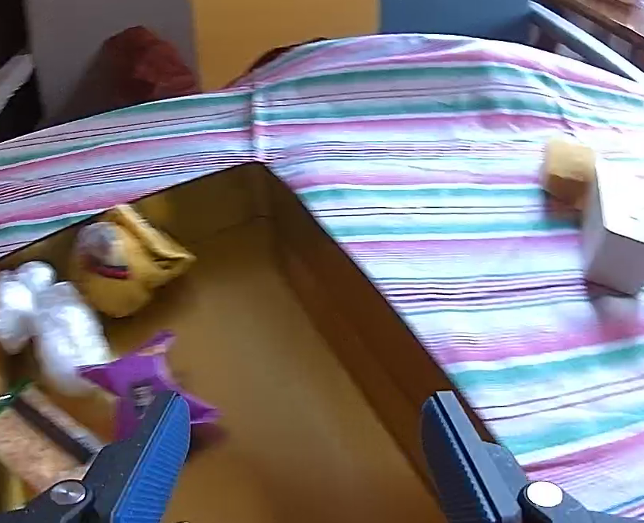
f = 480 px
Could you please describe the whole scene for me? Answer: A gripper with two dark, ridged fingers is held over an open brownish-gold box. On the left side of the box are a yellow package, a shiny purple packet, a clear or white plastic-looking item and another packaged item. Outside the box, a white boxy object and a small tan item sit on the right, and some furniture is visible in the background.
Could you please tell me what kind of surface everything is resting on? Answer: Everything is resting on a surface covered by a striped cloth in pink, green, white and dark lines.
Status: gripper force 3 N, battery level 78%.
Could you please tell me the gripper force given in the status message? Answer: The gripper force is 3 N.
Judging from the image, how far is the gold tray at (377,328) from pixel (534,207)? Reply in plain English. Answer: It comes to 21.1 cm.
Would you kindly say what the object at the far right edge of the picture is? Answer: It is a white, box-shaped object with a small tan, blocky item beside it.
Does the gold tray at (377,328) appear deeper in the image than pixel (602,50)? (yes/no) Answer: No
